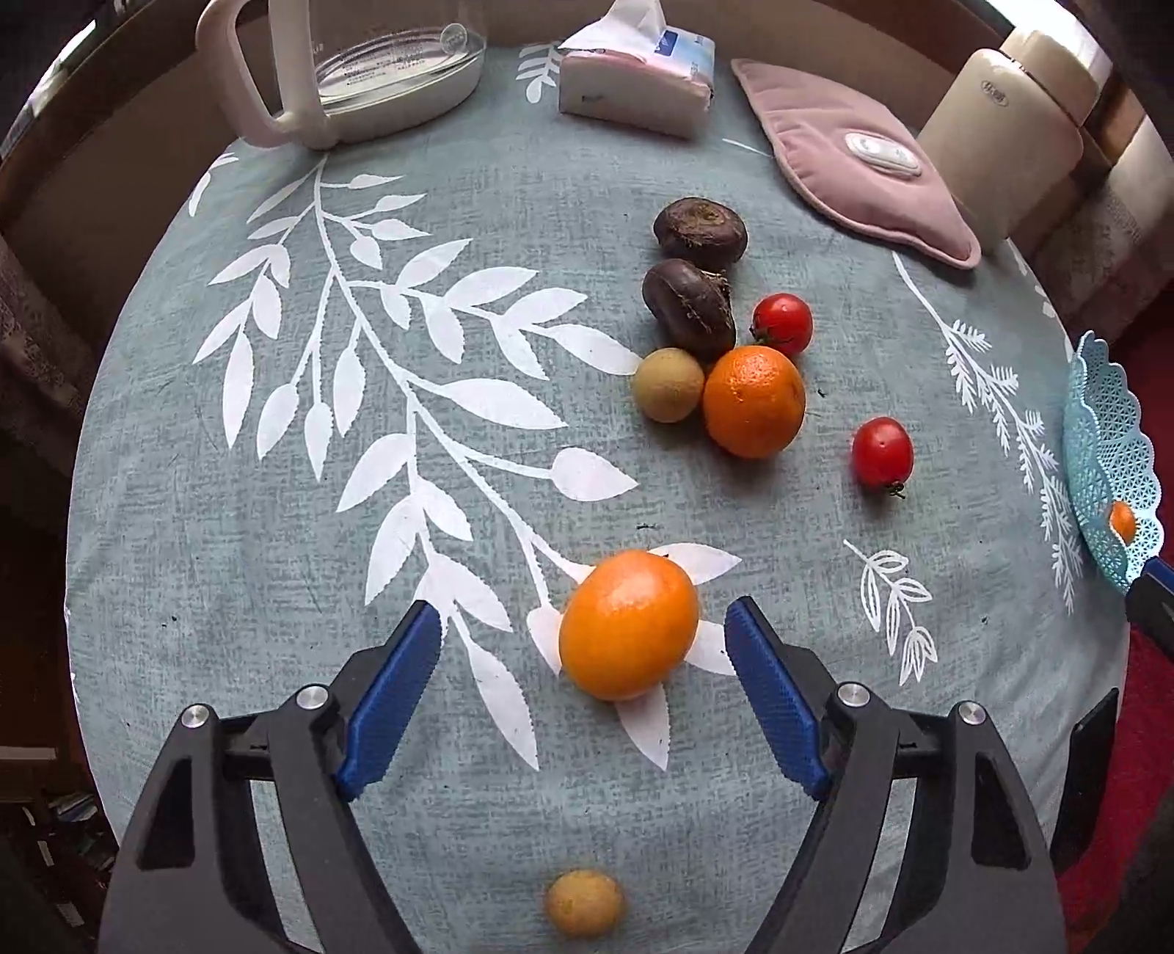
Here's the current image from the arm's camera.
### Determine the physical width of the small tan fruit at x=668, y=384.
I'd put it at 24 mm.

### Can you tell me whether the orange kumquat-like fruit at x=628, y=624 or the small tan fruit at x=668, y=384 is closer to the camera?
That would be the orange kumquat-like fruit.

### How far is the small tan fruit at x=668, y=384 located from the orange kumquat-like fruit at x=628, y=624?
Straight line: 79 mm.

